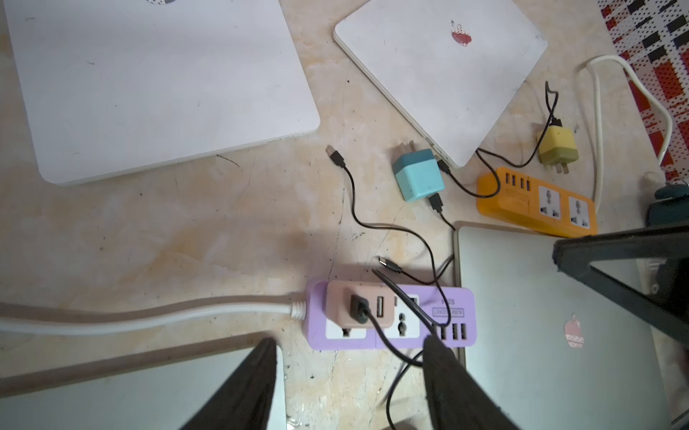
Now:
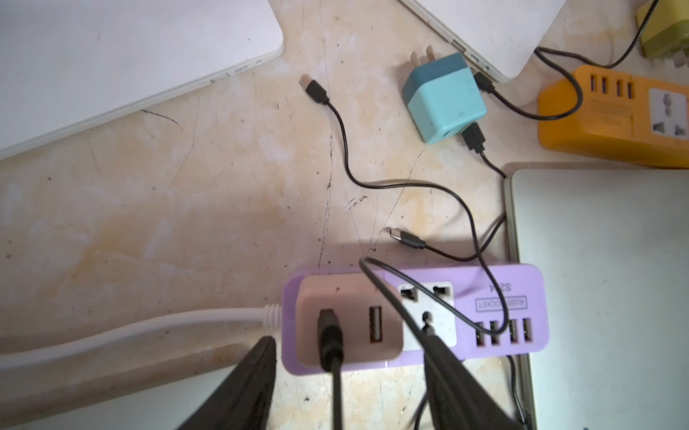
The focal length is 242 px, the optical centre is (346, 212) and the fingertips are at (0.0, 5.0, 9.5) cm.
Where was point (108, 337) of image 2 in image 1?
[170, 317]
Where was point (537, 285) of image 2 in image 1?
[470, 302]
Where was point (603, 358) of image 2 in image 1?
[511, 356]
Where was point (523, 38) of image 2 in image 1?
[468, 142]
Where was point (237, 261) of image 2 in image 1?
[271, 269]
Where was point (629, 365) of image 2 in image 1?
[526, 363]
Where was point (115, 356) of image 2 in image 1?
[173, 333]
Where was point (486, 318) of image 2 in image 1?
[438, 321]
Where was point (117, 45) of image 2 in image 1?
[209, 111]
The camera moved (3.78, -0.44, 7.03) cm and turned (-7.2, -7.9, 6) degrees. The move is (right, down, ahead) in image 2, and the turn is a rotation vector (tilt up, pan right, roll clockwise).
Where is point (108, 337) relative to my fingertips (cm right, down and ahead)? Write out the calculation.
In image 1: (170, 317)
Lens distortion: small
Corrected for the turn = (170, 317) rotated by (7.2, 7.9, -6) degrees = (232, 290)
Disparity in x = 232 - 108 = 124 px
Pixels from centre = 232 - 346 = -114 px
Depth = (focal length * move right - pixels from centre * move ahead) / disparity = (242 * 3.78 - (-114) * 7.03) / 124 = (914.76 - (-801.42)) / 124 = 1716.18 / 124 = 13.8 cm
Right of the camera ≈ -13.7 cm
Down from the camera ≈ 6.7 cm
From the fingertips = (right, down, depth) - fingertips = (-13.7, 6.7, 13.8) - (0.0, 5.0, 9.5) = (-13.7, 1.7, 4.3) cm
Between the fingers? no
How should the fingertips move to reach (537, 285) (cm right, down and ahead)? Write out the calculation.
In image 1: (470, 302)
Lens distortion: small, but non-square pixels can throw off triangulation
Depth by eye ≈ 14.8 cm
Right of the camera ≈ 11.6 cm
Down from the camera ≈ 4.2 cm
From the fingertips = (right, down, depth) - fingertips = (11.6, 4.2, 14.8) - (0.0, 5.0, 9.5) = (11.6, -0.8, 5.3) cm
Between the fingers? no
